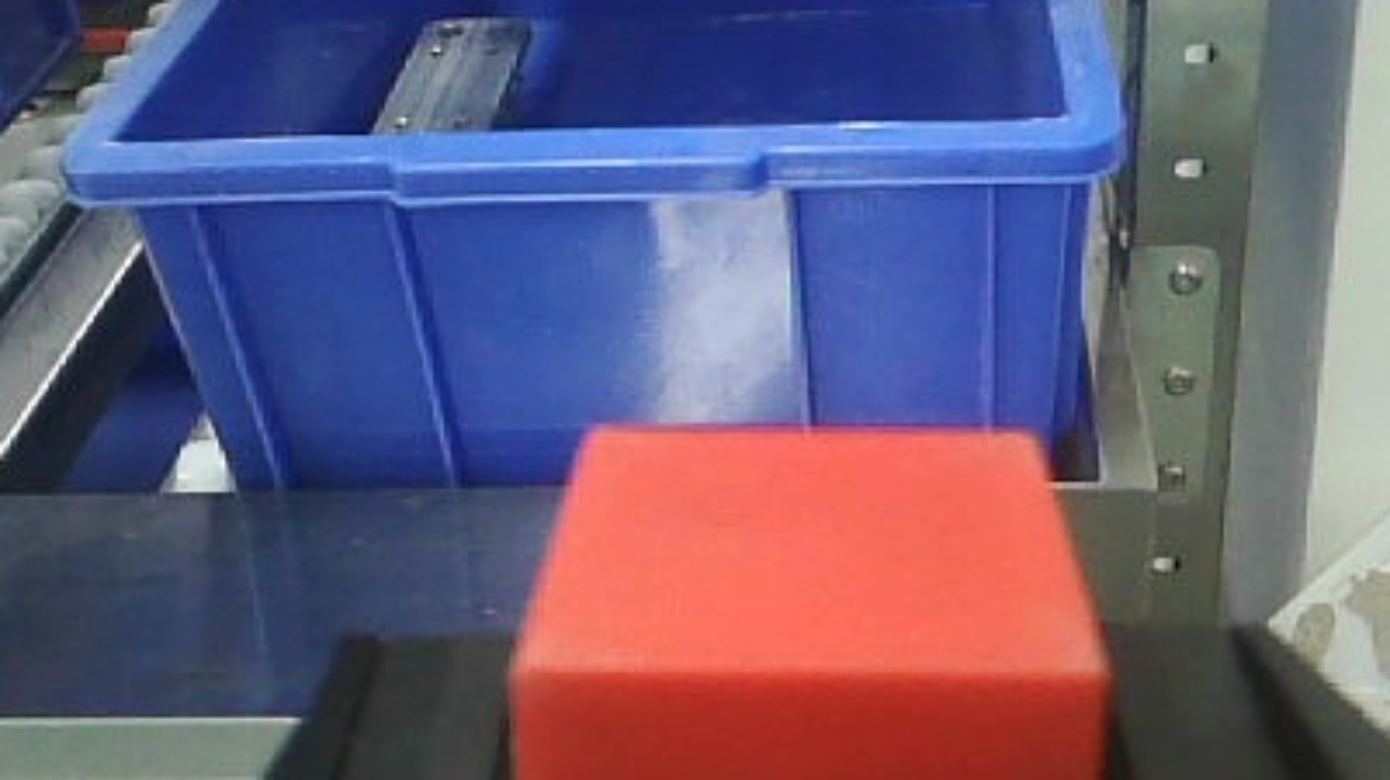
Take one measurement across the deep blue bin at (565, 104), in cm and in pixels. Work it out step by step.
Real size ≈ 34.0 cm
Edges: (86, 126), (1114, 80)
Size in pixels = √((1114 − 86)² + (126 − 80)²) = 1029 px
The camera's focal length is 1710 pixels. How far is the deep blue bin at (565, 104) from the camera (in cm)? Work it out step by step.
Depth = focal length × real size / size in pixels = 1710 × 34.0 / 1029 = 56.5 cm
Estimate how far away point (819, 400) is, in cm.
59.7
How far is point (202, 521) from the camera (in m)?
0.606
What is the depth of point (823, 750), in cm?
9.2
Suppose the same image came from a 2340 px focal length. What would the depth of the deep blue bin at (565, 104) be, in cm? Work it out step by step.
Depth = focal length × real size / size in pixels = 2340 × 34.0 / 1029 = 77.3 cm
